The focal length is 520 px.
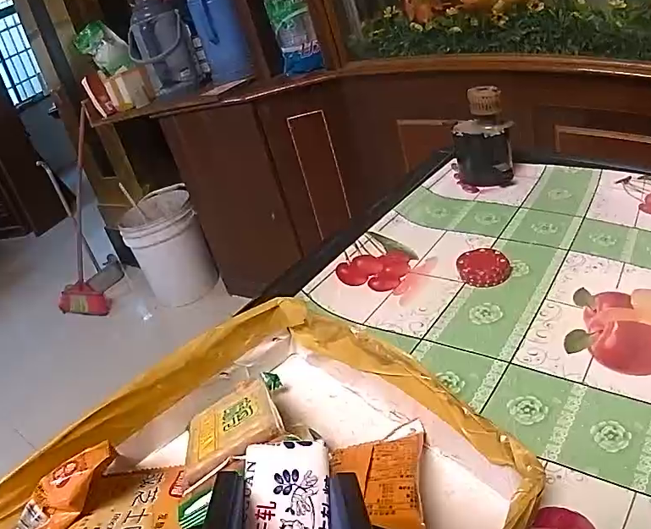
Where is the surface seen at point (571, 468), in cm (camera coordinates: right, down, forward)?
(12.2, 9.3, 22.0)

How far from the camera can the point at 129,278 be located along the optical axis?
2.241 metres

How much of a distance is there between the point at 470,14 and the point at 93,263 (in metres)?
1.817

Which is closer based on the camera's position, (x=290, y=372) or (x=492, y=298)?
(x=290, y=372)

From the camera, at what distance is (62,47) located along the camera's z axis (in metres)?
1.759

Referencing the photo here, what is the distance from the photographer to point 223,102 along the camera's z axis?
54.64 inches

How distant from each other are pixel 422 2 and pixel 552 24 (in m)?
0.321

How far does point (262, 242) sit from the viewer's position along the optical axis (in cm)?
163.2

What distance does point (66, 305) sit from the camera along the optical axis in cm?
211.7

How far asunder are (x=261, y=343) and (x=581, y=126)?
3.347 feet

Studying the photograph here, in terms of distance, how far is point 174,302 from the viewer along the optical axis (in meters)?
1.926

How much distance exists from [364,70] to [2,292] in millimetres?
2422

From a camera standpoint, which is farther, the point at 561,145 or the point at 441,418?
the point at 561,145

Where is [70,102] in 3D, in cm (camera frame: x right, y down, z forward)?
(-103.6, -71.9, 193.4)

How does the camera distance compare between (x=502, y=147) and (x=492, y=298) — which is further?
(x=502, y=147)

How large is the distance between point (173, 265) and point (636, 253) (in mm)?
1680

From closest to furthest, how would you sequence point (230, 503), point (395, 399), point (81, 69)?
point (230, 503) → point (395, 399) → point (81, 69)

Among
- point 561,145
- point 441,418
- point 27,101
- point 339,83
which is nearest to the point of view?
point 441,418

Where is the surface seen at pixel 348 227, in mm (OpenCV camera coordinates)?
(22, -35, 490)

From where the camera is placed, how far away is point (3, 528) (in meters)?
0.215

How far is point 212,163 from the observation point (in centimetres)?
155.0

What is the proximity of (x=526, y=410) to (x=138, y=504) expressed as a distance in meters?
0.204

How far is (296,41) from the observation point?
134.2cm
